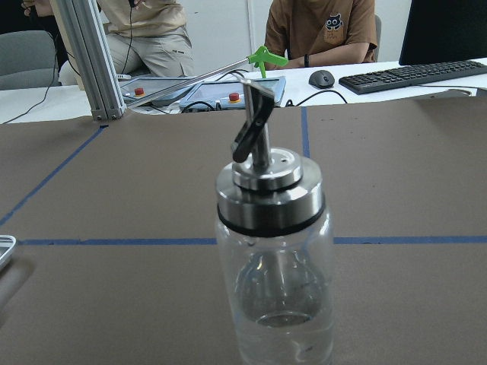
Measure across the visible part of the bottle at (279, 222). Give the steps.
Real span ≈ 5.6 cm
Opposite edges: (215, 223), (331, 222)
Span in the image = √((331 - 215)² + (223 - 222)²) = 116 px
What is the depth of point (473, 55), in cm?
75.2
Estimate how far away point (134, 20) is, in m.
1.62
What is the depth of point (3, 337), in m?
0.30
